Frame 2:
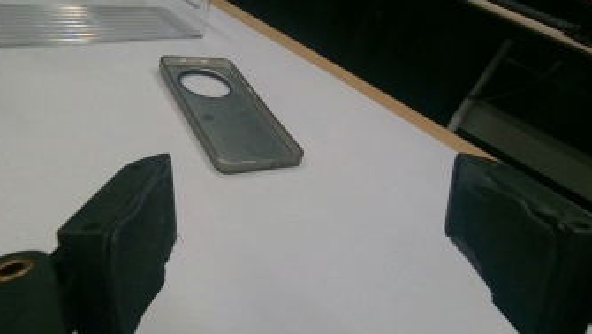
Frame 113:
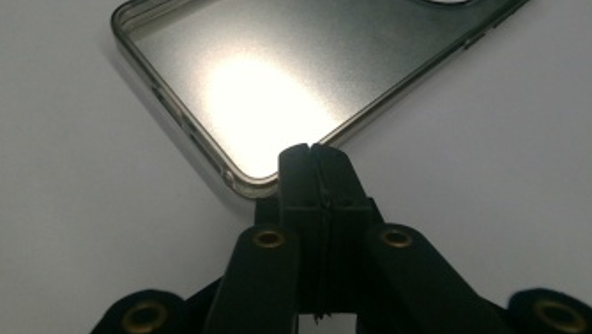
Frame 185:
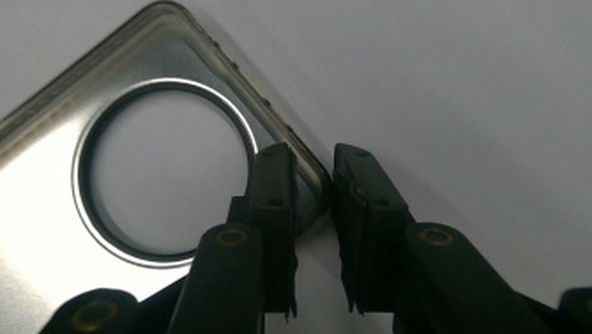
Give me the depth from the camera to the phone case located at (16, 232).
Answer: 10cm.
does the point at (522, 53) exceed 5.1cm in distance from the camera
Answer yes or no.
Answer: Yes.
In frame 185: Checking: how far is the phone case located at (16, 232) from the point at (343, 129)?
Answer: 9cm.
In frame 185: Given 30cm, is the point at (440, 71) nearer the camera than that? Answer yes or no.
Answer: Yes.
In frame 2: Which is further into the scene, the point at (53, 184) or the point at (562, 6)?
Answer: The point at (562, 6).
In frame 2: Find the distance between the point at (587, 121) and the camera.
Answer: 174cm.
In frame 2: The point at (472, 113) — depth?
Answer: 168cm.
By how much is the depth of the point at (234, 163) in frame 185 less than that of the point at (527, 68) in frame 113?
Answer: 3cm.
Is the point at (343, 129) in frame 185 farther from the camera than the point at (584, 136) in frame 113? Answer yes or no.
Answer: No.
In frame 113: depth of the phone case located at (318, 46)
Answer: 14cm.
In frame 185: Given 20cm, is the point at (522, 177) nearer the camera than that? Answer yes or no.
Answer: Yes.
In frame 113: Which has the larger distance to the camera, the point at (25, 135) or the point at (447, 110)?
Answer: The point at (447, 110).
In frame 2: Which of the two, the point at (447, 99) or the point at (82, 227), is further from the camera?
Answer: The point at (447, 99).
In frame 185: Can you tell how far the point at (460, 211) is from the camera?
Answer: 11cm.
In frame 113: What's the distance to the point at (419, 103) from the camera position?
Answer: 14cm.
